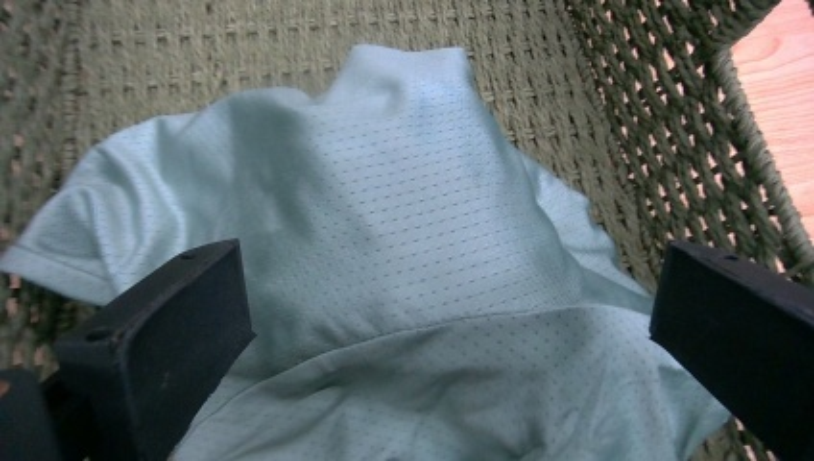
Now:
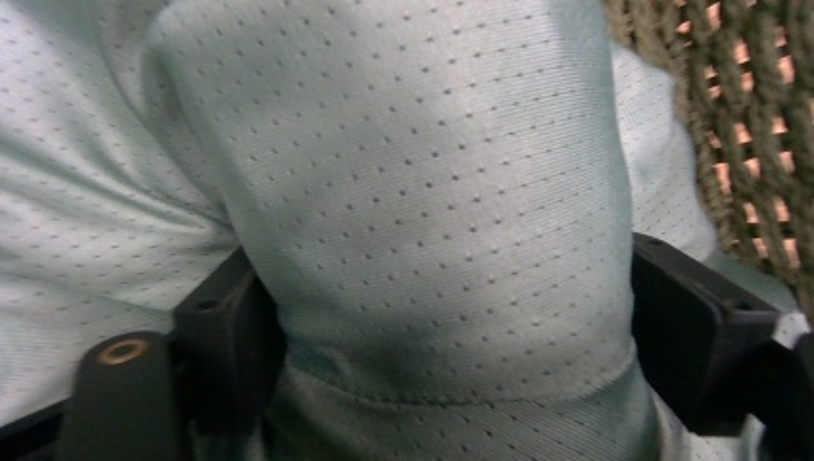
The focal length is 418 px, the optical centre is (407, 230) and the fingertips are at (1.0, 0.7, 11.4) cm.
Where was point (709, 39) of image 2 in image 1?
[644, 183]
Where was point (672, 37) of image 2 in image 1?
[625, 181]
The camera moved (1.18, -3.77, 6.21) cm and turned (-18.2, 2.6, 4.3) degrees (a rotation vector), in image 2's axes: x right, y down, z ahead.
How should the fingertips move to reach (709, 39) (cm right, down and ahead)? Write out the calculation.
In image 1: (644, 183)
Lens distortion: small
With the camera's turn undone = (644, 183) rotated by (18.2, -2.6, -4.3) degrees = (632, 23)
Disparity in x = 632 - 709 = -77 px
Pixels from centre = 632 - 407 = 225 px
Depth = (focal length * move right - pixels from centre * move ahead) / disparity = (418 * 1.18 - 225 * 6.21) / (-77) = (493.24 - 1397.25) / (-77) = -904.01 / (-77) = 11.7 cm
Right of the camera = (x - centre x) * depth / focal length = (709 - 407) * 11.7 / 418 = 8.5 cm
Down from the camera = (y - centre y) * depth / focal length = (39 - 230) * 11.7 / 418 = -5.3 cm
Offset = (right, down, depth) - fingertips = (8.5, -5.3, 11.7) - (1.0, 0.7, 11.4) = (7.5, -6.0, 0.3) cm
Is that point where the fingertips would close? no
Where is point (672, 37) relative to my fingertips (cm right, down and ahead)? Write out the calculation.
In image 1: (625, 181)
Lens distortion: small
With the camera's turn undone = (625, 181) rotated by (18.2, -2.6, -4.3) degrees = (612, 22)
Disparity in x = 612 - 672 = -60 px
Pixels from centre = 612 - 407 = 205 px
Depth = (focal length * move right - pixels from centre * move ahead) / disparity = (418 * 1.18 - 205 * 6.21) / (-60) = (493.24 - 1273.05) / (-60) = -779.81 / (-60) = 13.0 cm
Right of the camera = (x - centre x) * depth / focal length = (672 - 407) * 13.0 / 418 = 8.2 cm
Down from the camera = (y - centre y) * depth / focal length = (37 - 230) * 13.0 / 418 = -6.0 cm
Offset = (right, down, depth) - fingertips = (8.2, -6.0, 13.0) - (1.0, 0.7, 11.4) = (7.2, -6.7, 1.6) cm
Is that point where the fingertips would close? no
